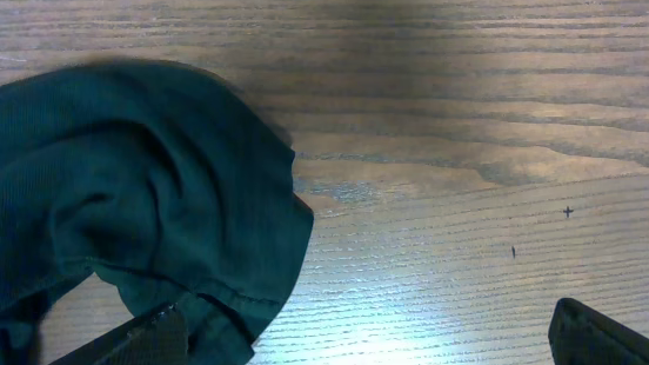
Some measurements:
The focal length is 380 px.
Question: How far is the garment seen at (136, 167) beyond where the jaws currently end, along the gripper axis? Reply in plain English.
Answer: Along the gripper's pointing direction, the garment seen at (136, 167) lies ahead of the fingertips by 8.5 cm.

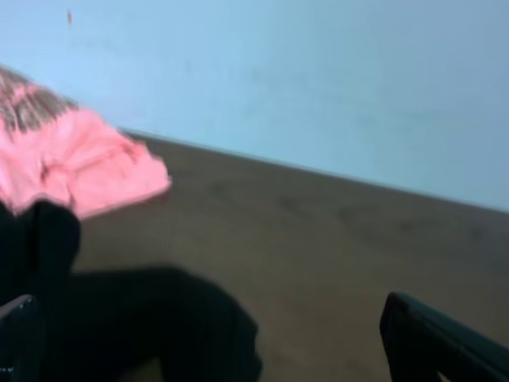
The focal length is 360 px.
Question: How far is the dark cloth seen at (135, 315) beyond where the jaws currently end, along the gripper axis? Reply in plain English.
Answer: Along the gripper's pointing direction, the dark cloth seen at (135, 315) lies ahead of the fingertips by 16.7 cm.

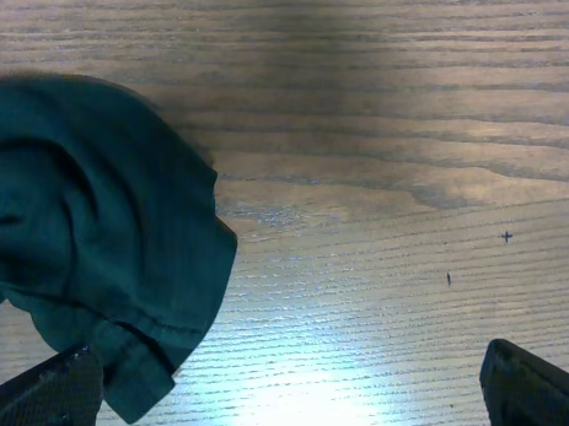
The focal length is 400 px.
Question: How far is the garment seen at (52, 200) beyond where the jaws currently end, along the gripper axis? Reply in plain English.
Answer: Along the gripper's pointing direction, the garment seen at (52, 200) lies ahead of the fingertips by 8.4 cm.

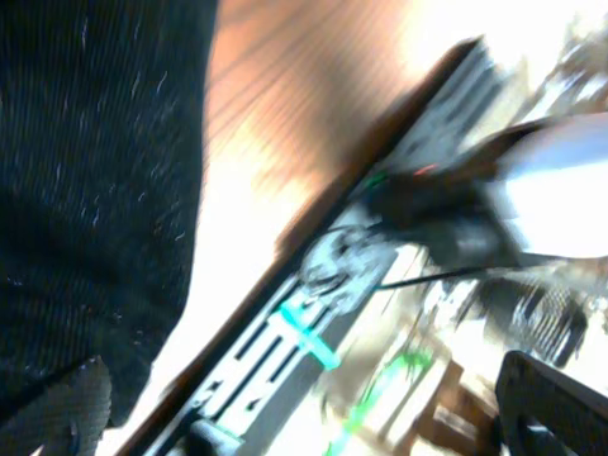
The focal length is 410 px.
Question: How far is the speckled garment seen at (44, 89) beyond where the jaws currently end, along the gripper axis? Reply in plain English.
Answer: Along the gripper's pointing direction, the speckled garment seen at (44, 89) lies ahead of the fingertips by 15.7 cm.

